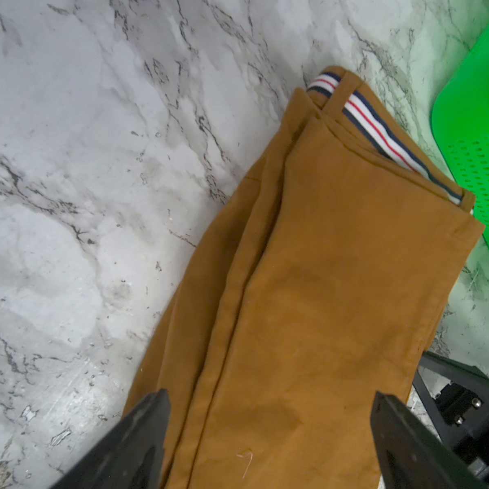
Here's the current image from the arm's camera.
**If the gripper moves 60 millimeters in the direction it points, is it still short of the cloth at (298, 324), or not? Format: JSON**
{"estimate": true}

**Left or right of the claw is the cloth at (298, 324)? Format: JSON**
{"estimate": "right"}

